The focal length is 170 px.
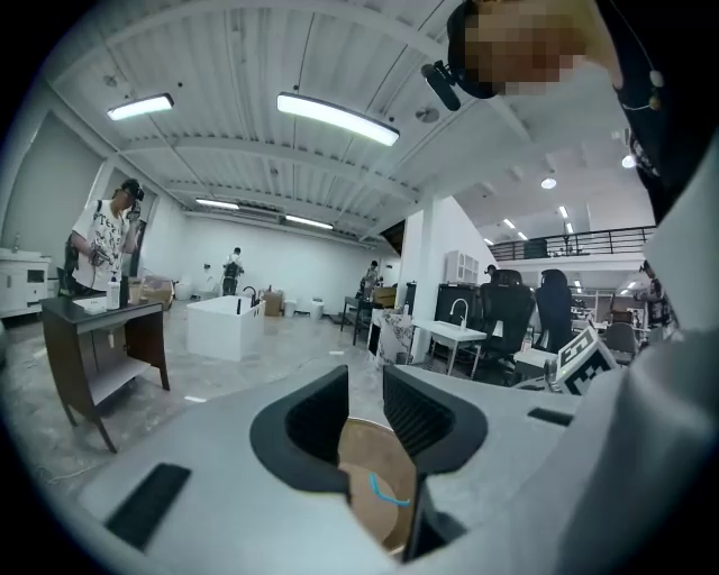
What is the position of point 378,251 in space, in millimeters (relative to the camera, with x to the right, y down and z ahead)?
(545, -1095, 5533)

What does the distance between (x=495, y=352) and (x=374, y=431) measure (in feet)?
4.646

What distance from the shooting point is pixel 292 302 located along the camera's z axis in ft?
14.814

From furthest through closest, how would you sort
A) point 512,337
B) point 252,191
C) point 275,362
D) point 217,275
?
point 217,275, point 252,191, point 275,362, point 512,337

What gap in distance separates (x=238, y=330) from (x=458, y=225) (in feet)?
15.010

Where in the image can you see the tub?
(370, 482)

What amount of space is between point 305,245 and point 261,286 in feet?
5.703

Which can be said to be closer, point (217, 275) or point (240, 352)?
point (240, 352)

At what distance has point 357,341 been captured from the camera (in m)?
3.181

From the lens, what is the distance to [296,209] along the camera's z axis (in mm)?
3517

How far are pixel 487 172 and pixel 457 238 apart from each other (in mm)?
2258

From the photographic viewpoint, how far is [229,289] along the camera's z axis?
136.85 inches

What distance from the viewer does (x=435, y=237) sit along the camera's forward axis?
2.229 metres

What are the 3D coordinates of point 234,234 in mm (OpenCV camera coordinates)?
(-3613, -1416, 4047)

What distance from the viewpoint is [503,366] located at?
4.570ft

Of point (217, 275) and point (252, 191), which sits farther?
point (217, 275)

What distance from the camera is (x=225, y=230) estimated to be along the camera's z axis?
393.9 centimetres

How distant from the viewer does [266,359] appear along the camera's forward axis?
1811 millimetres
